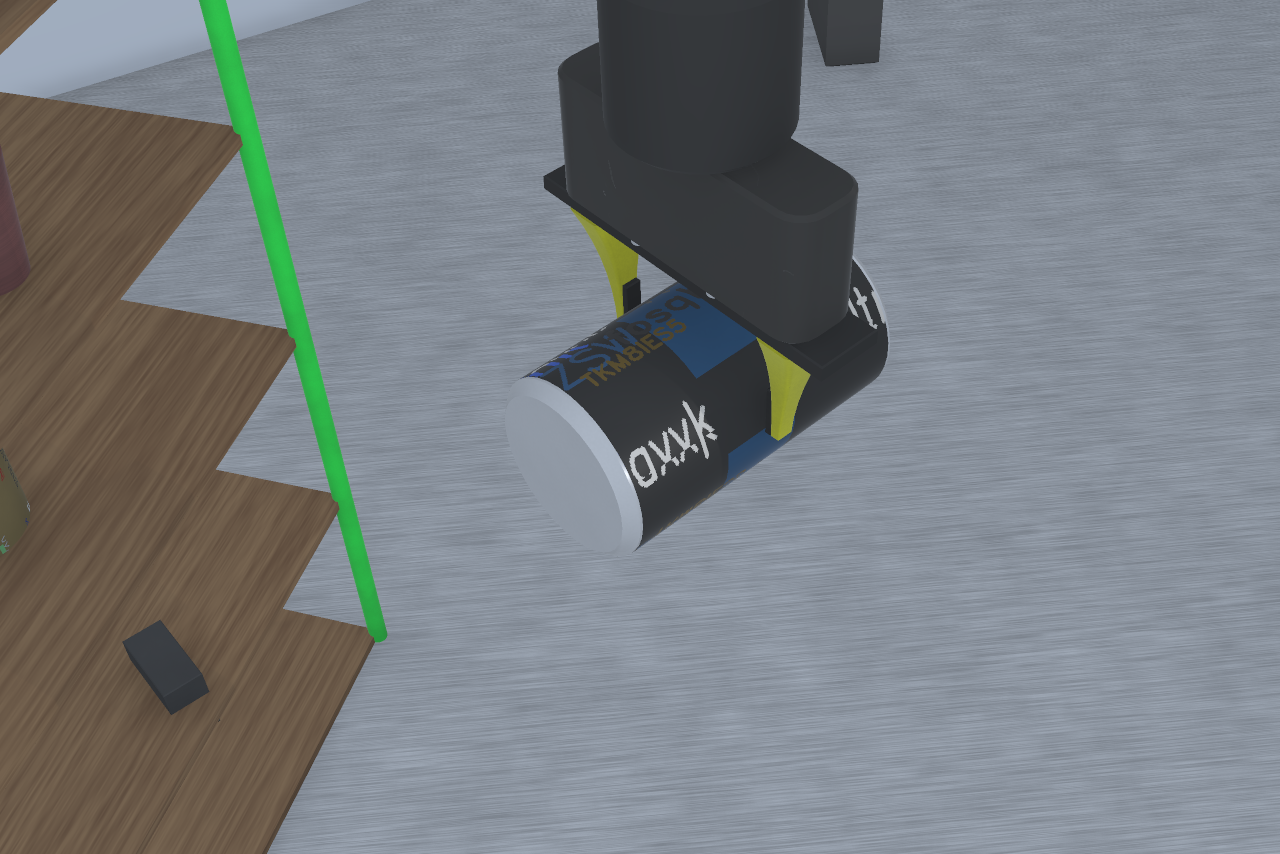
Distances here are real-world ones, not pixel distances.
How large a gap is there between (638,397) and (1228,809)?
3.529 feet

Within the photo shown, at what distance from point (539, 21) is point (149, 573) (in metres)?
1.247

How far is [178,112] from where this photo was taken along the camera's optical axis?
7.229ft

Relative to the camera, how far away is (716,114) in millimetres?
423

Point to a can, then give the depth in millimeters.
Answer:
(662, 414), 488 millimeters

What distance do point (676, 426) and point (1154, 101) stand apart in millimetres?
1818

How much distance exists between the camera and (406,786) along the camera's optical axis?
1424mm

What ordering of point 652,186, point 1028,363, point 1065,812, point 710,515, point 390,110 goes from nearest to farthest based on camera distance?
point 652,186
point 1065,812
point 710,515
point 1028,363
point 390,110

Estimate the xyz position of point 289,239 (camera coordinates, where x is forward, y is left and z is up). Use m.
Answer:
(1.991, 0.439, 0.235)

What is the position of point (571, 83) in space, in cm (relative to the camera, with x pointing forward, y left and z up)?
(47.4, 2.0, 10.2)

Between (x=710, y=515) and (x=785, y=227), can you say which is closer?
(x=785, y=227)

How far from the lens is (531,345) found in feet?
6.011

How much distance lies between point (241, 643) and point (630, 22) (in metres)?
0.978

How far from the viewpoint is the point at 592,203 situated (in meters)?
0.500

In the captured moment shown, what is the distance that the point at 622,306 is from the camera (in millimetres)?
542

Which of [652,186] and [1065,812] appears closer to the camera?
[652,186]

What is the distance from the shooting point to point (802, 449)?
5.567ft

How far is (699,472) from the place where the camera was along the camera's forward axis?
498 mm
